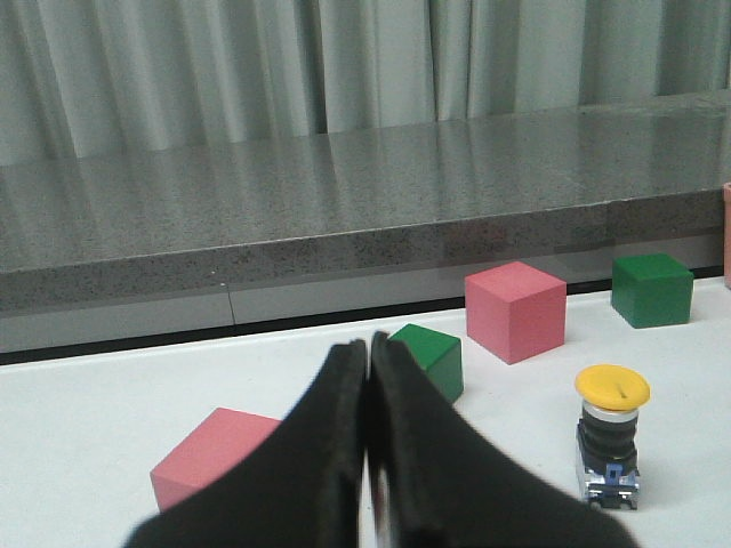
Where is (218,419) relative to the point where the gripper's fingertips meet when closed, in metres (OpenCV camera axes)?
(-0.087, 0.067, 0.221)

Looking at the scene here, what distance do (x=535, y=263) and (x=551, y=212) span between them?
2.06 inches

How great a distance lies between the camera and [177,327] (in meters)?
0.552

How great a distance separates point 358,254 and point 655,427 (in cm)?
27.6

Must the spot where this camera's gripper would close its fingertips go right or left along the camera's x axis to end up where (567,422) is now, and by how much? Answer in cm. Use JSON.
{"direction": "right", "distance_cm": 14.1}

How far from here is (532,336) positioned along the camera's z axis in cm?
46.3

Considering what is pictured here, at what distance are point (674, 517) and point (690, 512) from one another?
10mm

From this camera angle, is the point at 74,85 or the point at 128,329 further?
the point at 74,85

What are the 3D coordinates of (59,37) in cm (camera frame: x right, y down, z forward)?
(-53.2, -37.3, 98.9)

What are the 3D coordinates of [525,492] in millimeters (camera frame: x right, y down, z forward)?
(17, 26, 60)

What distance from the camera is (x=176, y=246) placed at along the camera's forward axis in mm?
529

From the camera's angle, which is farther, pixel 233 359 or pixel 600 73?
pixel 600 73

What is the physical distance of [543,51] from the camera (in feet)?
3.678

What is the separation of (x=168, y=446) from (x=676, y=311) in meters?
0.423

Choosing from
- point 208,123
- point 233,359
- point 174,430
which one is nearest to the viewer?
point 174,430

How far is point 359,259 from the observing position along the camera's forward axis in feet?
1.749

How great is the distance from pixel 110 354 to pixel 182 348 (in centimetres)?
6.9

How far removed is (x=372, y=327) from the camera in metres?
0.544

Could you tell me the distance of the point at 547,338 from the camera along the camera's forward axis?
1.545ft

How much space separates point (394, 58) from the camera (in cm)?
106.3

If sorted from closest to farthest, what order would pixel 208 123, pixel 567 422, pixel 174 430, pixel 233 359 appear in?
pixel 567 422
pixel 174 430
pixel 233 359
pixel 208 123

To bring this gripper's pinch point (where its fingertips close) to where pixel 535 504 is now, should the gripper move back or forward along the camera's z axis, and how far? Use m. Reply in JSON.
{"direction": "back", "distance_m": 0.059}

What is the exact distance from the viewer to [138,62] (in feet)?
3.319

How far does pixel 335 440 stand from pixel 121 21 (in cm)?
110.4

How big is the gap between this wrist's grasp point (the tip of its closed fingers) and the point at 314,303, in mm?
442

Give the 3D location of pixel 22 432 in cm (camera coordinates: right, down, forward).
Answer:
(-26.9, 14.2, 44.5)

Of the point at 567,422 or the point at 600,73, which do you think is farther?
the point at 600,73
